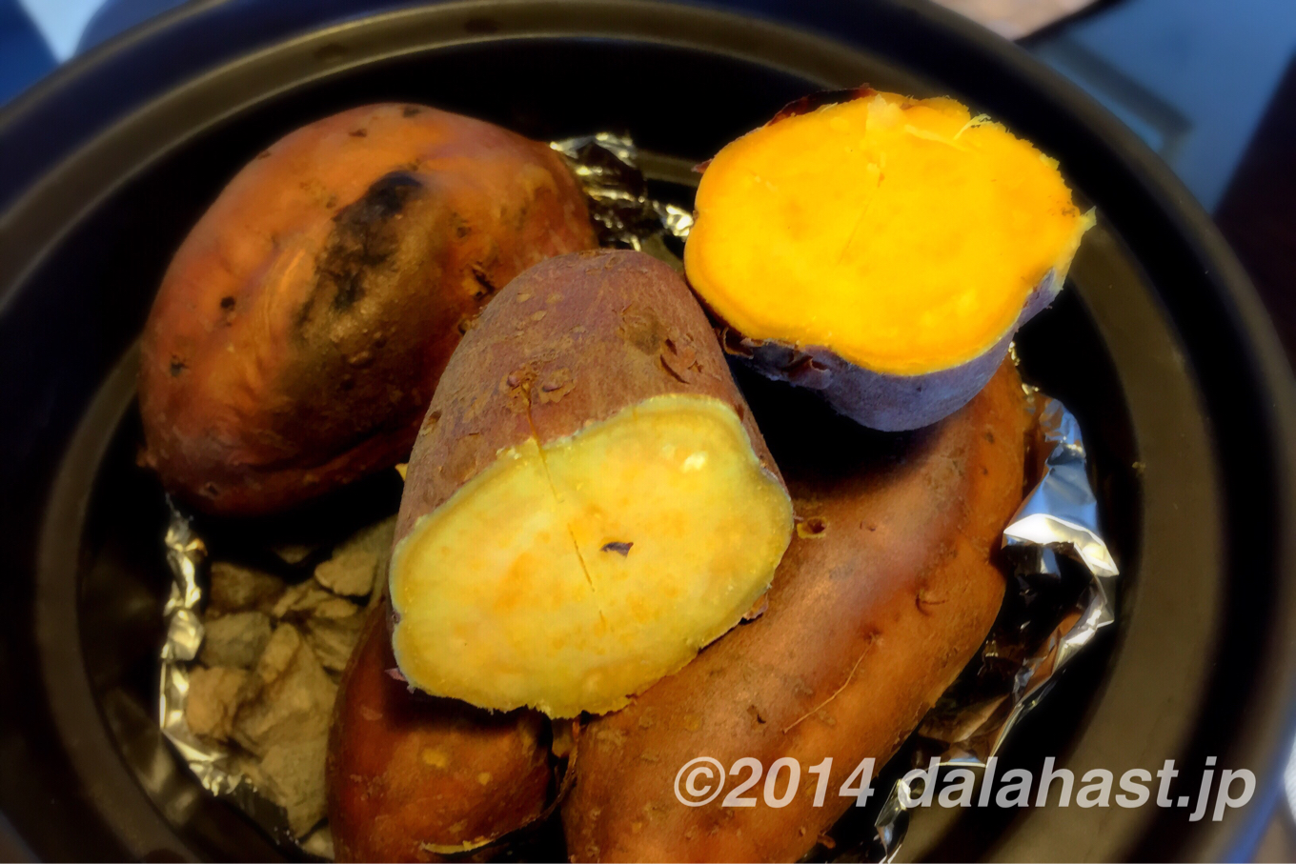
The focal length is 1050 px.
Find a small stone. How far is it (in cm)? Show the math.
Location: (285, 695)
Endpoints: (263, 755), (299, 632)
Size in the image = √((299 - 263)² + (755 - 632)²) = 128 px
Actual size ≈ 2.5 cm
Distance from the camera = focal length × actual size / size in the image = 1050 × 2.5 / 128 = 20.5 cm
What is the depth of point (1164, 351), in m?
0.188
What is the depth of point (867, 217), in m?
0.158
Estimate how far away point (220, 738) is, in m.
0.200
